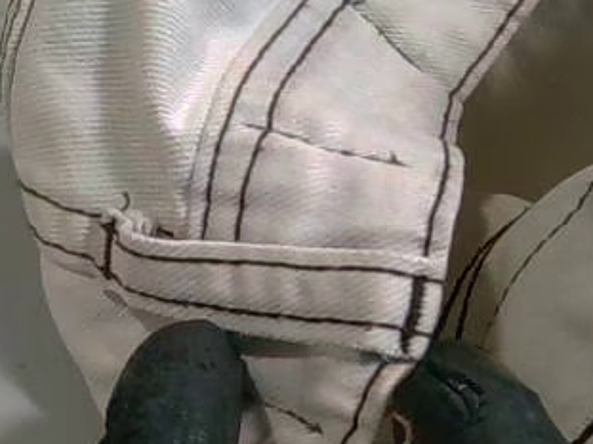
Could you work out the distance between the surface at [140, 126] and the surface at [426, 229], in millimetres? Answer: 41 millimetres
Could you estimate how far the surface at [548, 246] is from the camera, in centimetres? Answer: Depth: 12.1 centimetres.
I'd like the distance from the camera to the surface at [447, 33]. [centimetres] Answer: It's roughly 12.1 centimetres from the lens.
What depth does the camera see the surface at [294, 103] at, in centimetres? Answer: The camera is 10.8 centimetres from the surface at [294, 103].
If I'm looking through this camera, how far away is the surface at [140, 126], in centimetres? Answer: Maybe 10.5 centimetres.
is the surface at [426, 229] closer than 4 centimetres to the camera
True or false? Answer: False.
